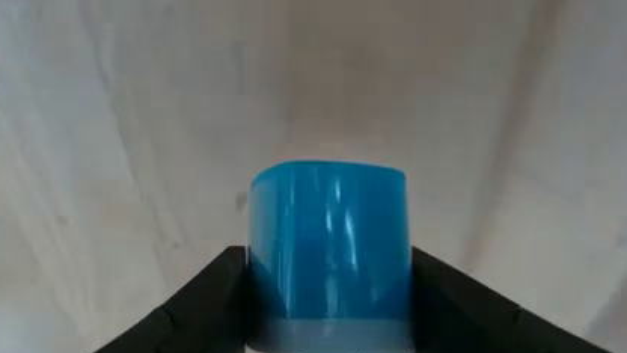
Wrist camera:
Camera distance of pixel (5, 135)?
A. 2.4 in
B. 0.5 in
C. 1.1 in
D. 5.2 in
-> D
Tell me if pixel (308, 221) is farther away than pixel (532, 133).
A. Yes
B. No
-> B
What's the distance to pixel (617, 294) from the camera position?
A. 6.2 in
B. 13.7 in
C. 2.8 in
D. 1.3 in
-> A
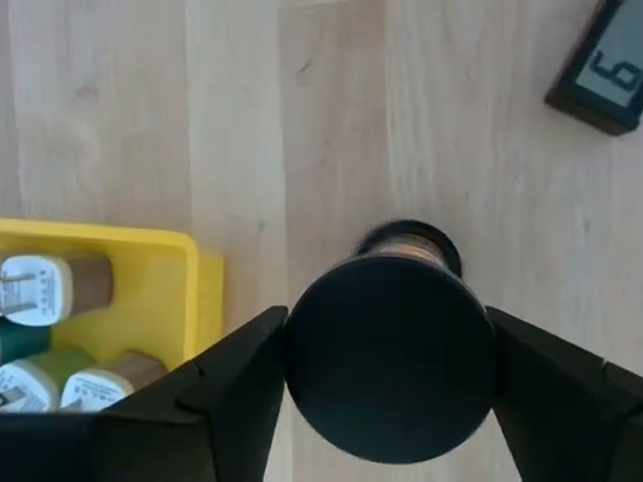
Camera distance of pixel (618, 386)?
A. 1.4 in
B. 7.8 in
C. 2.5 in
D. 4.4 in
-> C
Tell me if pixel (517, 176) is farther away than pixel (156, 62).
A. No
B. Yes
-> A
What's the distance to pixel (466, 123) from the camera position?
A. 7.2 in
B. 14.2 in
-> A
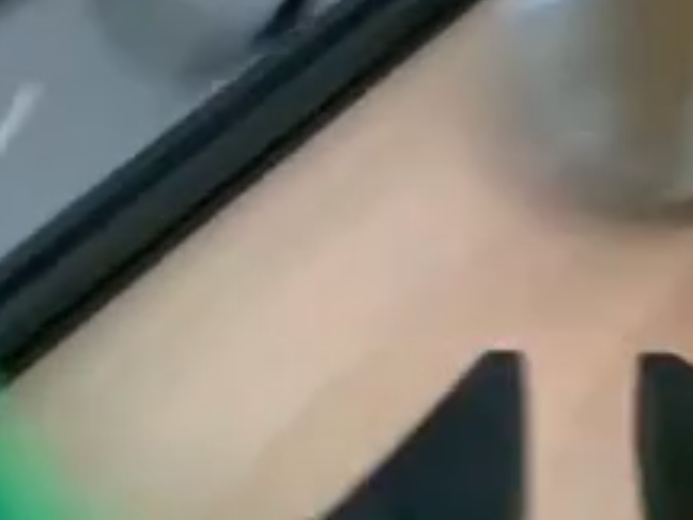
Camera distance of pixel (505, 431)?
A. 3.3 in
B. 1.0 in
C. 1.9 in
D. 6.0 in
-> A
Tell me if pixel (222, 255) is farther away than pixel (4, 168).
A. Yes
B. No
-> B
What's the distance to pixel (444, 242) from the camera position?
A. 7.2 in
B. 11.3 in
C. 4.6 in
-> B
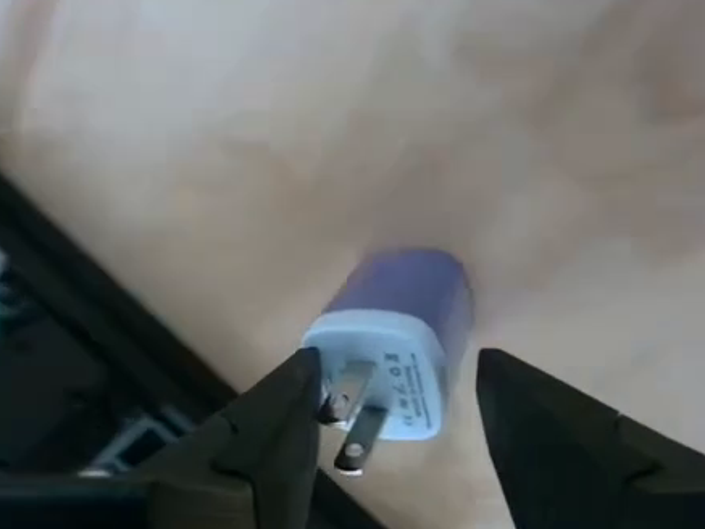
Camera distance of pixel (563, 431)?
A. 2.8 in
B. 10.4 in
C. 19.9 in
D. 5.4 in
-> A
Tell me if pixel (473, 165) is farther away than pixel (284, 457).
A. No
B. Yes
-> B
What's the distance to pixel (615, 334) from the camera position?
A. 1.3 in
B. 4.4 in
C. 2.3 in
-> B
